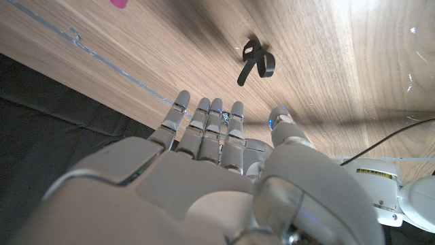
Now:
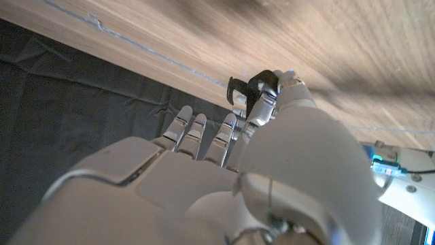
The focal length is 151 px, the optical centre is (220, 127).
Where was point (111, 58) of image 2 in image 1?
[66, 77]
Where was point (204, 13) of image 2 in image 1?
[191, 46]
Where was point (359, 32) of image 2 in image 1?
[289, 75]
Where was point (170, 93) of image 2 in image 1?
[127, 124]
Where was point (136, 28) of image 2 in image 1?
[120, 49]
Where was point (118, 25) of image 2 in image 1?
[100, 43]
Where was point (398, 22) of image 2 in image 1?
[307, 72]
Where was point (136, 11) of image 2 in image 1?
[128, 35]
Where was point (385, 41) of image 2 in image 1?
[302, 83]
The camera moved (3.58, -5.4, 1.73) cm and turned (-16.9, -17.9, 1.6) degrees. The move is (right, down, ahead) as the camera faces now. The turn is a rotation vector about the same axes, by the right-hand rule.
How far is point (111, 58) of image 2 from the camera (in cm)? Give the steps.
Same point in image 1: (66, 77)
Lens distortion: small, but non-square pixels can throw off triangulation
Depth ≈ 43.1 cm
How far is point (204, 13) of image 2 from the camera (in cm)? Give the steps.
Same point in image 1: (191, 46)
Lens distortion: small, but non-square pixels can throw off triangulation
Depth ≈ 16.8 cm
